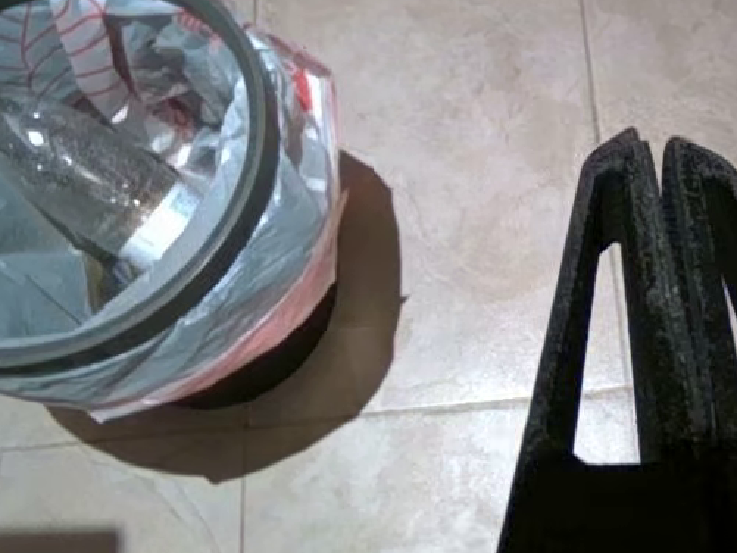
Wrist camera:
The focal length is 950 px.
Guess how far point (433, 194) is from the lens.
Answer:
82.4cm
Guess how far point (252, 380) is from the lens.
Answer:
77.6cm
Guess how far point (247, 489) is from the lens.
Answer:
80.8cm
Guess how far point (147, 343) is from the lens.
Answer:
55.6cm
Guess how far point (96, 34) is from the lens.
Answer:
66.7cm
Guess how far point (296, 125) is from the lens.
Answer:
59.1cm
